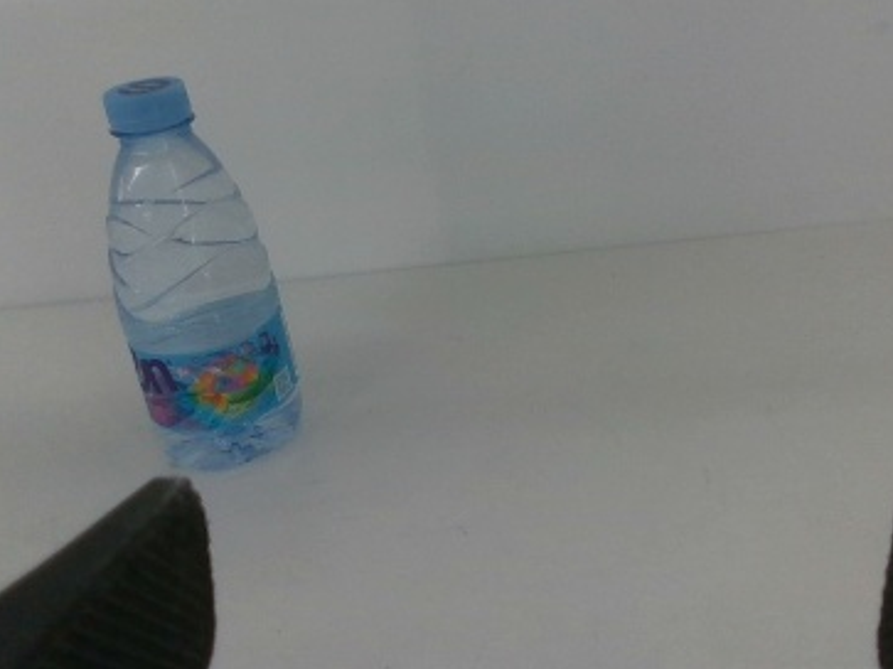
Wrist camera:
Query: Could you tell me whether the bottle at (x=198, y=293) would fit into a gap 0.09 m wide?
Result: Yes.
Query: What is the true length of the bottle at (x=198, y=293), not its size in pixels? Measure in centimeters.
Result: 16.5 cm.
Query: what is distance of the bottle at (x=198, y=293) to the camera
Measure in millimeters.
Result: 447 mm.
